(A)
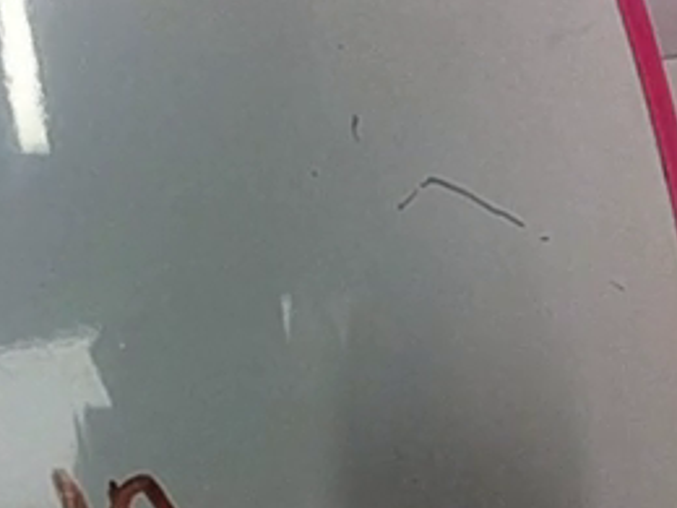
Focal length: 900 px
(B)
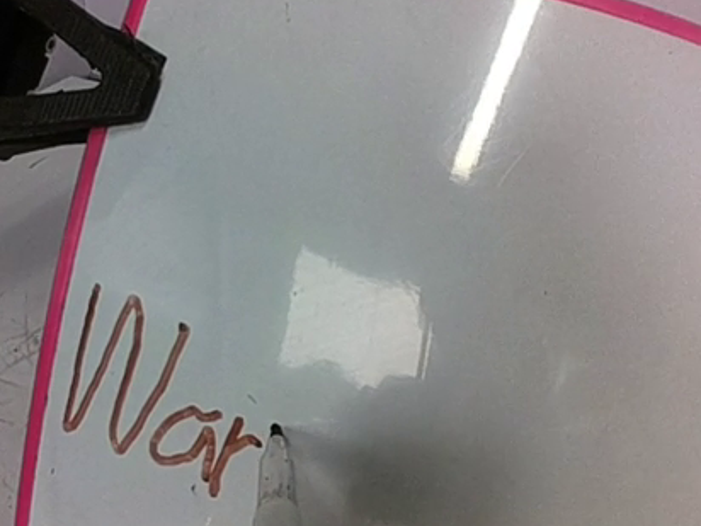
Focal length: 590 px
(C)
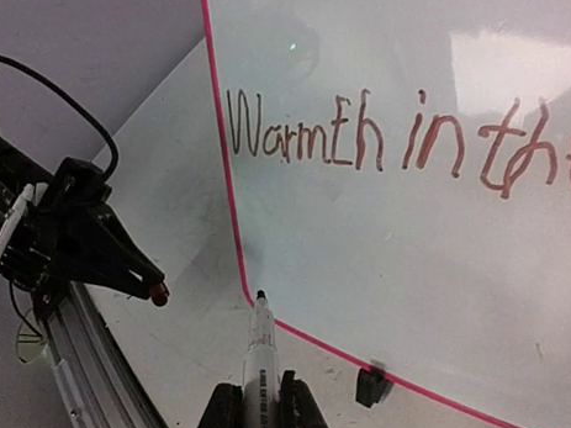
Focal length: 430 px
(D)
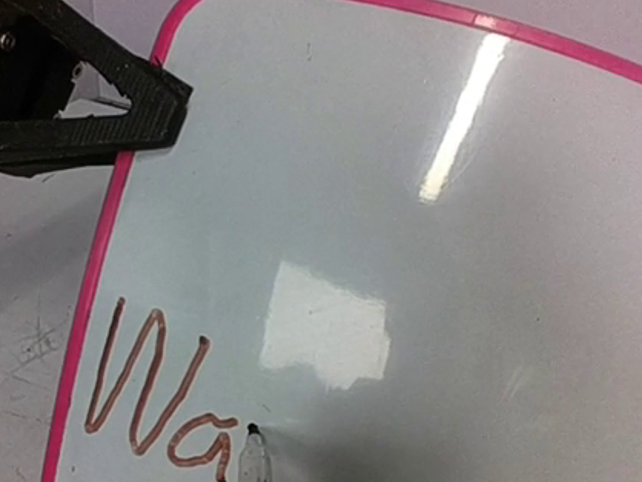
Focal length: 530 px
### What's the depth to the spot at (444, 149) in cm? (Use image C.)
20.0 centimetres or so.

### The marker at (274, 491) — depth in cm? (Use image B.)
That's 11.4 centimetres.

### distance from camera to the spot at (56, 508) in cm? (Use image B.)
Close to 15.7 centimetres.

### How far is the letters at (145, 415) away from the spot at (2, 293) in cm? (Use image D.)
Estimated: 32.2 centimetres.

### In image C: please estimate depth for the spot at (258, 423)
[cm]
8.3 centimetres or so.

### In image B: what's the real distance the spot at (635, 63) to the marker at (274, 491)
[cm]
It comes to 13.3 centimetres.

